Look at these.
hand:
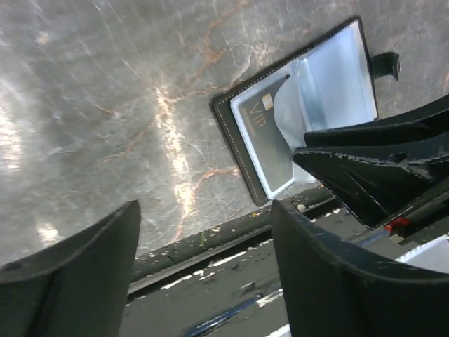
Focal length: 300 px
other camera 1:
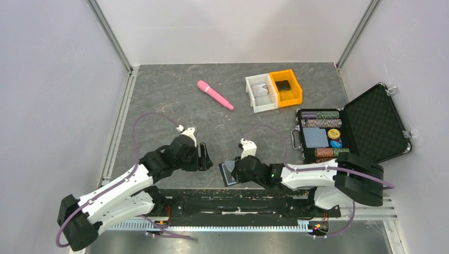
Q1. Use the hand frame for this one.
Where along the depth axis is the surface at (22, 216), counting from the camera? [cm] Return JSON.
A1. {"estimate_cm": 18.6}

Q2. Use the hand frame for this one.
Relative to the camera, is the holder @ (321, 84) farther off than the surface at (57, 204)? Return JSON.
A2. {"estimate": true}

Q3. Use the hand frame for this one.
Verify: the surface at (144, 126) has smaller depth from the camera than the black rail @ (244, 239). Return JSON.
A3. {"estimate": true}

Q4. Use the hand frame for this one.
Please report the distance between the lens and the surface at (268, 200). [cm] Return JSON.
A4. {"estimate_cm": 27.1}

